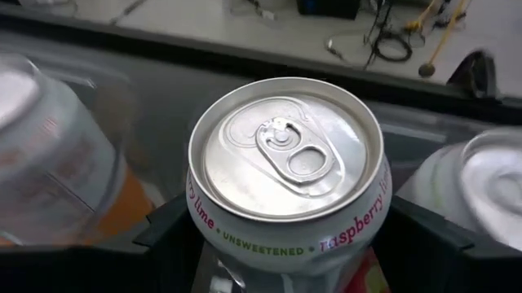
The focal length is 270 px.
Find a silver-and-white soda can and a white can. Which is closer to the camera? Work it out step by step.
Silver-and-white soda can: pixel (289, 178), depth: about 6.9 cm
White can: pixel (66, 179), depth: about 11.3 cm
Comparison: 6.9 < 11.3
Answer: silver-and-white soda can
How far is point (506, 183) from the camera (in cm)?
8.5
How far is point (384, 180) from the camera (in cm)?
7.6
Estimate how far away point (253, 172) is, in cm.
7.2
